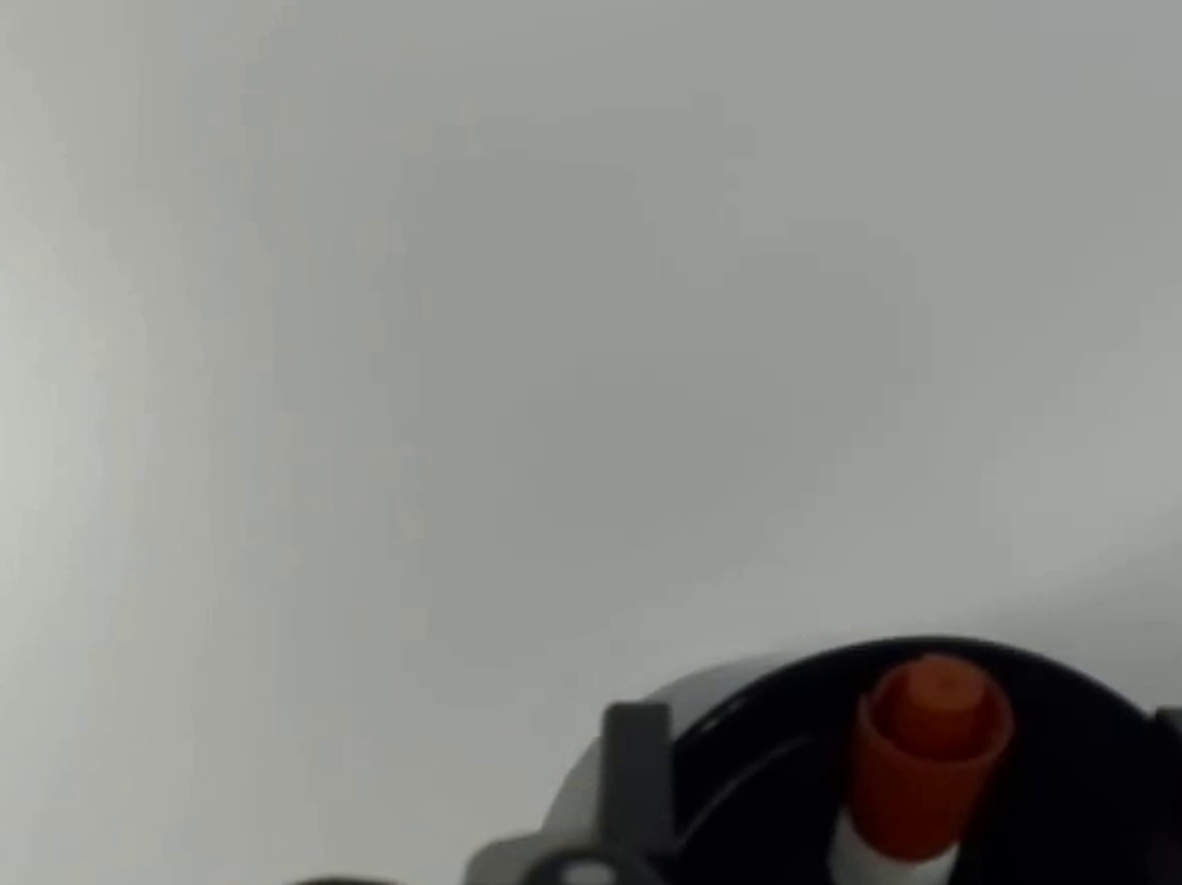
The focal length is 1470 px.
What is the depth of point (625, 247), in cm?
28.4
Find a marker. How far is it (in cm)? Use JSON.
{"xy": [934, 711], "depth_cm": 17.7}
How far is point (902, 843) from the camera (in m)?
0.188
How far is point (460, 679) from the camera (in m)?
0.281
